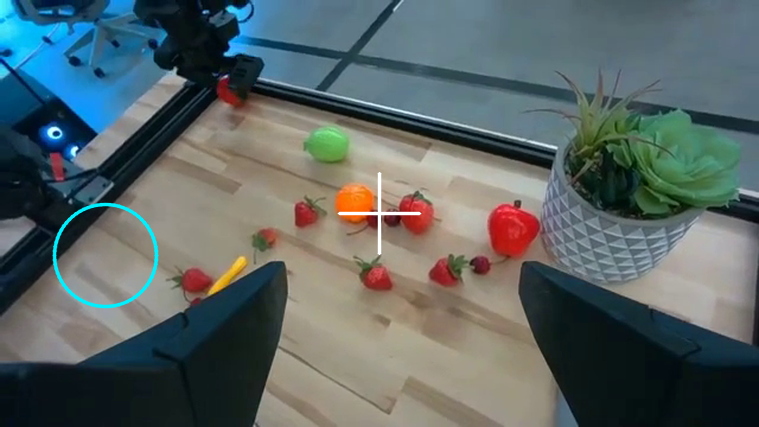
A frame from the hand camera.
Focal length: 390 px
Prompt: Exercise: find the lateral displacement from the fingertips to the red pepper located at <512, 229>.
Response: 13.9 centimeters to the right

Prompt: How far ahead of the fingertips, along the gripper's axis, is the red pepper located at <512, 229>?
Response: about 30.2 centimeters

